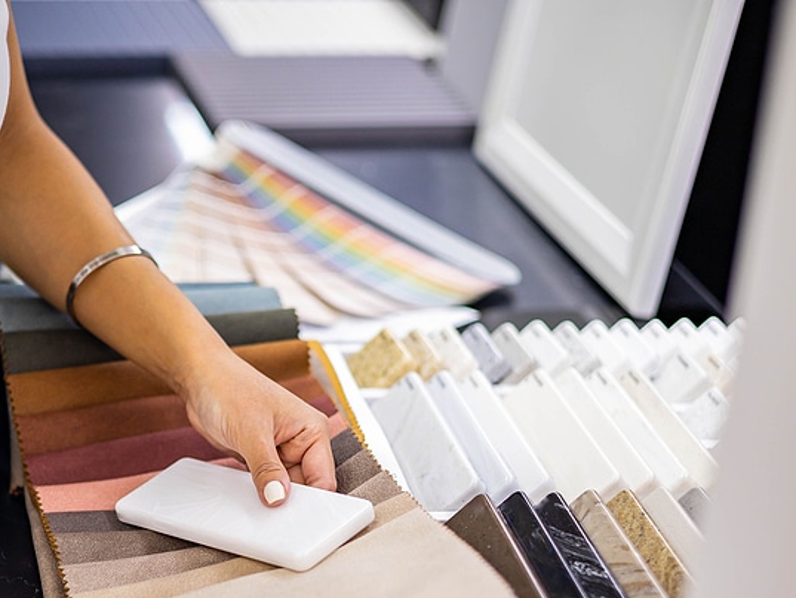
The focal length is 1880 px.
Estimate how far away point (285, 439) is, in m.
1.22
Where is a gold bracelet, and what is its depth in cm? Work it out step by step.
Pixel: (95, 267)
Edges: (65, 300), (138, 245)
Size in the image = √((138 - 65)² + (300 - 245)²) = 91 px
Physical size ≈ 6.4 cm
Distance from the camera = focal length · physical size / size in the image = 1880 · 6.4 / 91 = 132.2 cm
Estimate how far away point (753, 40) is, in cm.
163.2
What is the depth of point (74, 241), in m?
1.34
